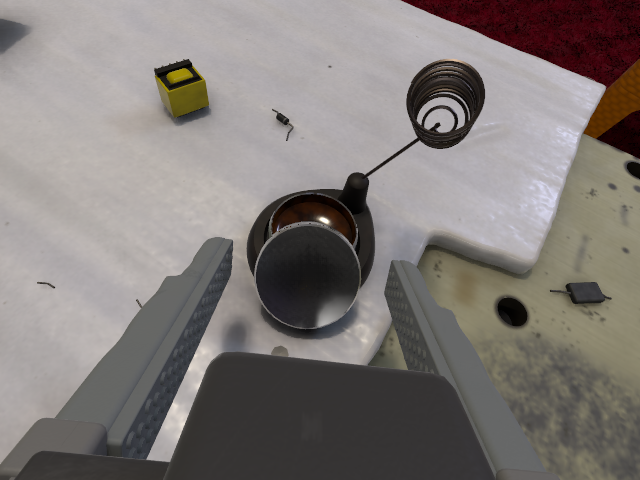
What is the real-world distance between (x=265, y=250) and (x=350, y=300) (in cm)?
4.9

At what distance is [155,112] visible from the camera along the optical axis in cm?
27.6

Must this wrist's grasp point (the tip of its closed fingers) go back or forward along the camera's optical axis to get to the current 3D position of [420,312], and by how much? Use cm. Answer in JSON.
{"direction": "back", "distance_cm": 4.0}

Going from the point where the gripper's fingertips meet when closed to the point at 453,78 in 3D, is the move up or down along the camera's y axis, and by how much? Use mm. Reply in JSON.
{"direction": "up", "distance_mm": 76}

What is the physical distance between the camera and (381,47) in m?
0.35

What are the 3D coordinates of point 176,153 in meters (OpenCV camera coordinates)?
(-0.095, -0.057, 0.258)

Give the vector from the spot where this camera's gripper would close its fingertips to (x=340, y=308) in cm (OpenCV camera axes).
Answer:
(1.4, 2.2, 2.6)

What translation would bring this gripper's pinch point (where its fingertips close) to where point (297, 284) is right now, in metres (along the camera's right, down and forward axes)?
(-0.007, 0.010, 0.024)

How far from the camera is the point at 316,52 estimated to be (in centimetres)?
33.4

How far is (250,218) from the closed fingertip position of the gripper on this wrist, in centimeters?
8.3

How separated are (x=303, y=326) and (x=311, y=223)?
0.05m

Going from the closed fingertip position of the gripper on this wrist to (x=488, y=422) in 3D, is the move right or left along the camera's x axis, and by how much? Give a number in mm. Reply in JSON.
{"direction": "right", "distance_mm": 41}

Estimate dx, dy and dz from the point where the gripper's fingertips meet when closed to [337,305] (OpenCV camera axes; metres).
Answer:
(0.013, 0.021, 0.026)

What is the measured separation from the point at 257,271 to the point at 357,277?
49mm

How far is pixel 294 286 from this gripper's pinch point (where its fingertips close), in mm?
28

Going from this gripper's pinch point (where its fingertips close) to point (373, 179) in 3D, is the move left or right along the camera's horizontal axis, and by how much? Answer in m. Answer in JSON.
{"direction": "right", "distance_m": 0.040}

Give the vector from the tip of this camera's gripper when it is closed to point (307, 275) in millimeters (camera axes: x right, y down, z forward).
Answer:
(-2, 6, 24)

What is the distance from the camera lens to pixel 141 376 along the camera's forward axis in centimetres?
8.6

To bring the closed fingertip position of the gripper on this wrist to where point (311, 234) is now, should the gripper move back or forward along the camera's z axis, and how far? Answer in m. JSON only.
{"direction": "forward", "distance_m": 0.022}

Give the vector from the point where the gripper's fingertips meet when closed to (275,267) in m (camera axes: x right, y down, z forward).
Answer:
(-0.018, 0.002, 0.023)
